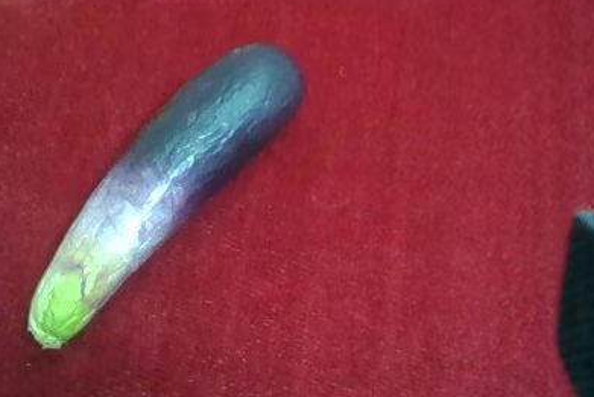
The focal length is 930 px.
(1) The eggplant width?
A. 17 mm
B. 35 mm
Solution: B. 35 mm
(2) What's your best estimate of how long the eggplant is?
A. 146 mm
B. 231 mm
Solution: A. 146 mm
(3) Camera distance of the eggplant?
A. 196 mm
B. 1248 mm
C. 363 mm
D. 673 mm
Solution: C. 363 mm
